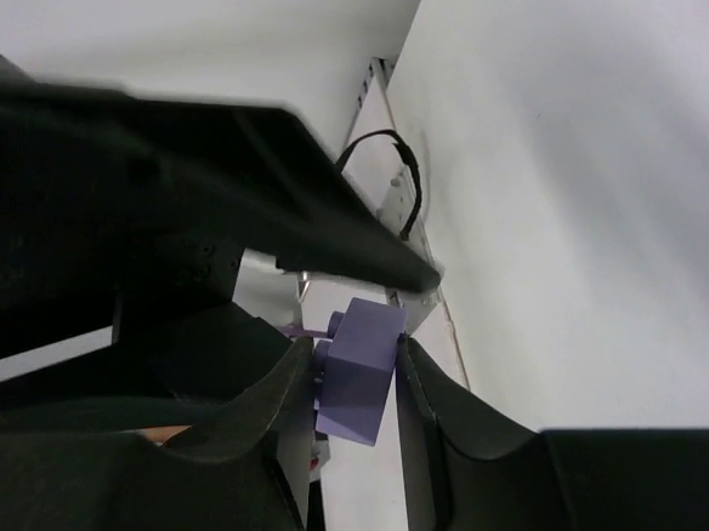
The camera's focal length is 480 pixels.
**Question:** Which one is farther, camera-wise: the surface at (435,318) or the surface at (210,289)?
**Answer:** the surface at (435,318)

**Question:** Tell me the distance from the camera to the small pale purple plastic brick at pixel (359,377). Report lengths in cm.
**Answer:** about 13.3 cm

**Question:** checking depth order, the surface at (493,389) or the surface at (6,400) nearer the camera?
**Answer:** the surface at (6,400)

**Question:** Checking: how far is the surface at (485,28) from my camera right now, in cm?
**Answer:** about 45.9 cm

**Question:** which of the surface at (86,211) and the surface at (278,116) does the camera see from farther away
**Answer:** the surface at (278,116)

**Question:** The surface at (485,28) to the surface at (435,318), how far, in cm?
**Answer:** about 29.5 cm

